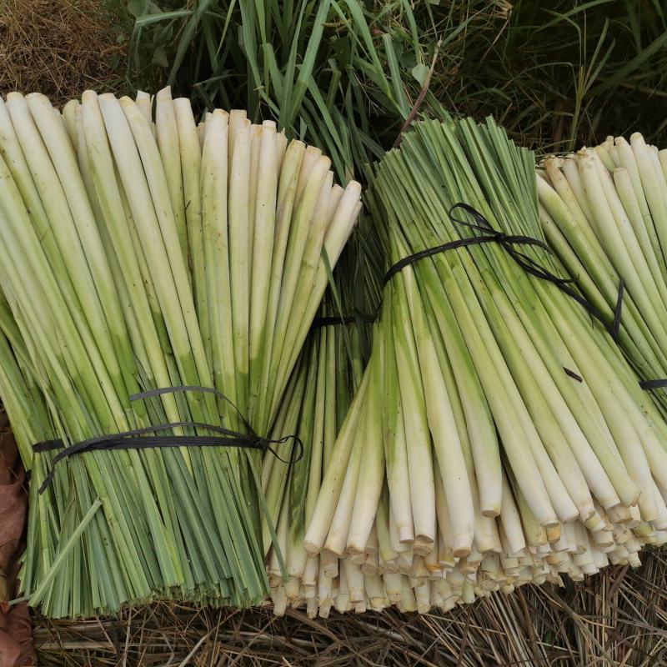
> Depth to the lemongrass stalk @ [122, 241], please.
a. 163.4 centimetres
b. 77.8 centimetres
b
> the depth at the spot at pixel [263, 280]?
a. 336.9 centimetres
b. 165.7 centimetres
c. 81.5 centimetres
c
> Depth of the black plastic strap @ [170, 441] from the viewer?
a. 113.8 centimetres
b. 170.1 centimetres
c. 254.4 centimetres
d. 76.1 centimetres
d
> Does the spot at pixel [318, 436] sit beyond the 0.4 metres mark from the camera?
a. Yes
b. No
a
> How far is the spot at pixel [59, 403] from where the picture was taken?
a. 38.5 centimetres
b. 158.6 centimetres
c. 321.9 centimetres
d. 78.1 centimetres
d
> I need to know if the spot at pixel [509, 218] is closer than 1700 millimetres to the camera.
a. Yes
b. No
a
